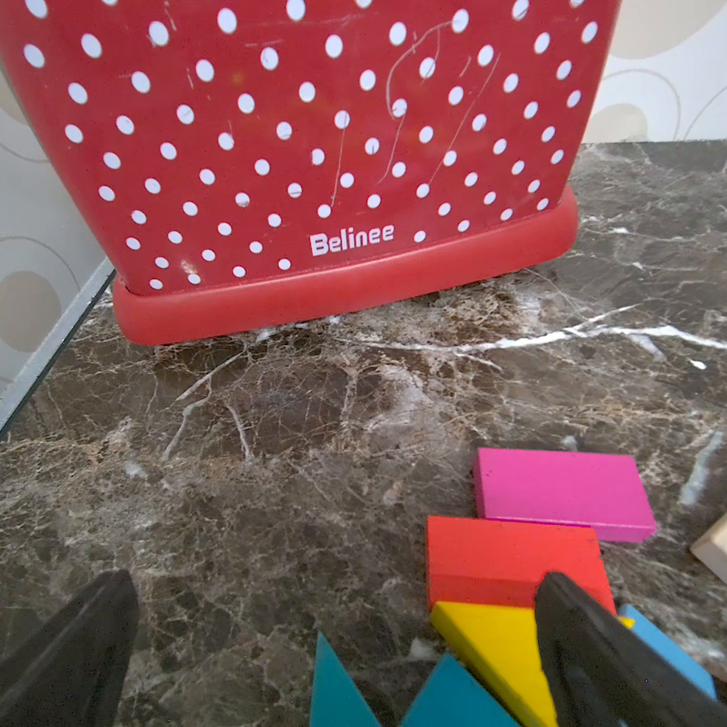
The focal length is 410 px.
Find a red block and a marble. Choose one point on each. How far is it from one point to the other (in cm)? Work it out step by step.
Red block: pixel (491, 558), depth ≈ 14.6 cm
Marble: pixel (245, 468), depth ≈ 19.7 cm
Difference in the image plane ≈ 10.1 cm
Depth difference = 19.7 - 14.6 = 5.1 cm
Total distance = √(difference in the image plane² + depth difference²) = √(10.1² + 5.1²) = 11.3 cm
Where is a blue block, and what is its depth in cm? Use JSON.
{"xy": [455, 703], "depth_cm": 12.4}
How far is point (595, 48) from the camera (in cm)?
17.0
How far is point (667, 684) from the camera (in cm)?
6.2
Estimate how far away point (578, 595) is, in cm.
8.2
